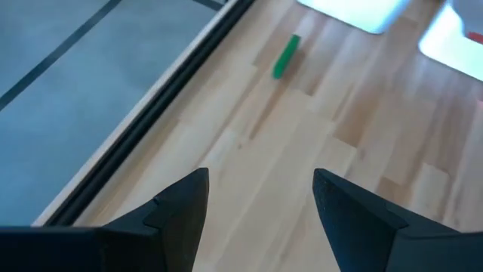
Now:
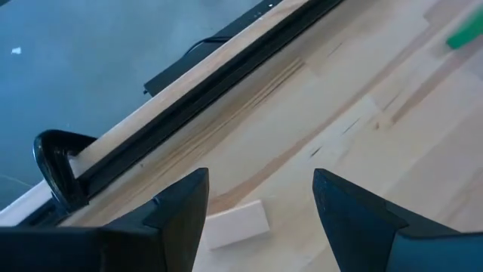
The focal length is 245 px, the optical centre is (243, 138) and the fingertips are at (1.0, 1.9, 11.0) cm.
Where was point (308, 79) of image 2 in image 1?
[183, 130]
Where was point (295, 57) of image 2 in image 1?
[170, 118]
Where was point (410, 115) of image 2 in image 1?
[260, 131]
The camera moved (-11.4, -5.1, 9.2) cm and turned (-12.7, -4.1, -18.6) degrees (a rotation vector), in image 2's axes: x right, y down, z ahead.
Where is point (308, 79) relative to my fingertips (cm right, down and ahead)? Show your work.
Match in image 1: (183, 130)
Lens distortion: small
Without the rotation = (183, 130) rotated by (12.7, 4.1, 18.6) degrees = (214, 59)
Disparity in x = 214 - 308 = -94 px
Pixels from centre = 214 - 243 = -29 px
Depth = (focal length · move right - pixels from centre · move ahead) / disparity = (245 · (-11.4) - (-29) · 9.2) / (-94) = (-2793 - (-266.8)) / (-94) = -2526.2 / (-94) = 26.9 cm
Right of the camera = (x - centre x) · depth / focal length = (308 - 243) · 26.9 / 245 = 7.1 cm
Down from the camera = (y - centre y) · depth / focal length = (79 - 138) · 26.9 / 245 = -6.5 cm
Offset = (right, down, depth) - fingertips = (7.1, -6.5, 26.9) - (1.0, 1.9, 11.0) = (6.1, -8.4, 15.9) cm
Is that point where the fingertips would close? no
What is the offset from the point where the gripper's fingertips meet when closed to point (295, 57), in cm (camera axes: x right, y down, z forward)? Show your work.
Match in image 1: (170, 118)
Lens distortion: small
Without the rotation = (170, 118) rotated by (12.7, 4.1, 18.6) degrees = (205, 42)
Disparity in x = 205 - 295 = -90 px
Pixels from centre = 205 - 243 = -38 px
Depth = (focal length · move right - pixels from centre · move ahead) / disparity = (245 · (-11.4) - (-38) · 9.2) / (-90) = (-2793 - (-349.6)) / (-90) = -2443.4 / (-90) = 27.1 cm
Right of the camera = (x - centre x) · depth / focal length = (295 - 243) · 27.1 / 245 = 5.8 cm
Down from the camera = (y - centre y) · depth / focal length = (57 - 138) · 27.1 / 245 = -9.0 cm
Offset = (right, down, depth) - fingertips = (5.8, -9.0, 27.1) - (1.0, 1.9, 11.0) = (4.8, -10.9, 16.1) cm
Is that point where the fingertips would close? no
